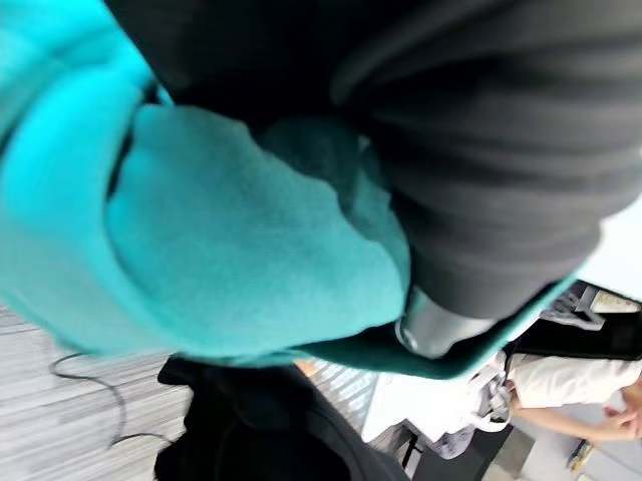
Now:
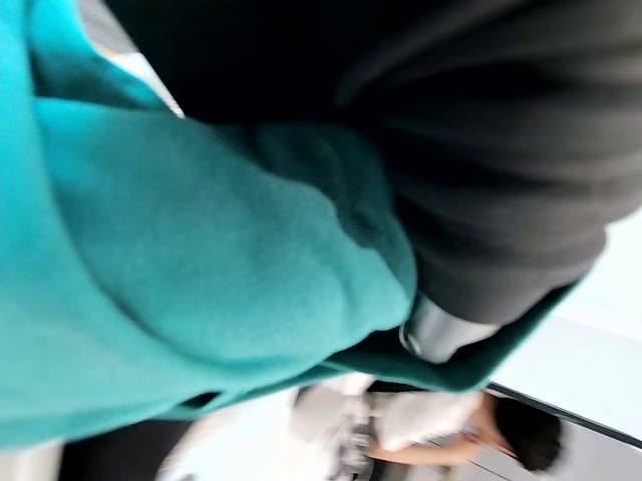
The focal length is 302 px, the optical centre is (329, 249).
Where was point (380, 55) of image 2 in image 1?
on the gripper
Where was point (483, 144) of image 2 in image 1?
on the gripper
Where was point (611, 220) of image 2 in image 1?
on the gripper
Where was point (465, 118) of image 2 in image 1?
on the gripper
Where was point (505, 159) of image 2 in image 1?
on the gripper
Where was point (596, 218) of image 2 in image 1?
on the gripper
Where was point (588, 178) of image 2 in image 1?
on the gripper
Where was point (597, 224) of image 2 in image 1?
on the gripper
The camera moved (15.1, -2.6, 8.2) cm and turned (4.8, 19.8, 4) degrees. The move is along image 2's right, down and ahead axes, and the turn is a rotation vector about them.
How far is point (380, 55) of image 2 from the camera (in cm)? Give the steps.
Same point in image 1: it moves with the camera, so can't triangulate
Estimated depth: about 6.1 cm
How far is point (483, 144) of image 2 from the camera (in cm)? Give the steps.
Same point in image 1: it moves with the camera, so can't triangulate
Estimated depth: about 6.2 cm
